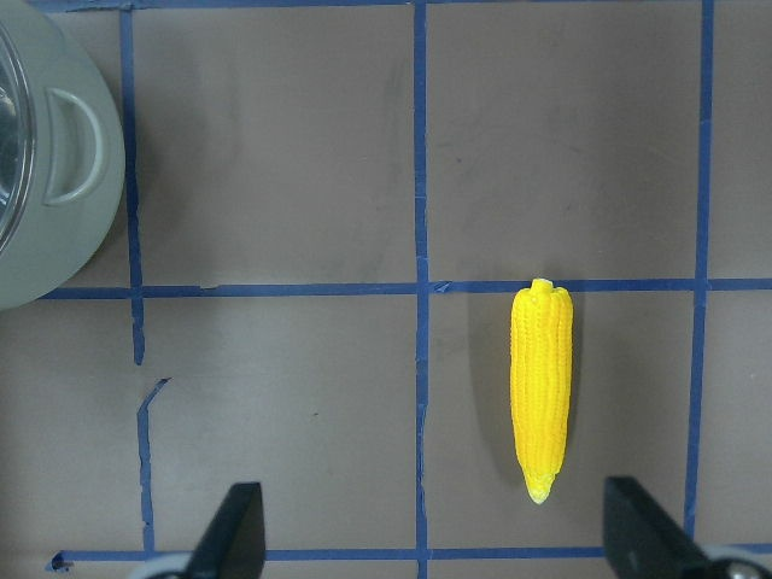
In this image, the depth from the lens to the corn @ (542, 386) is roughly 436 mm.
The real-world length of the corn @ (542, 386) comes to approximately 187 mm.
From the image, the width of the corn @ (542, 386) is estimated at 49 mm.
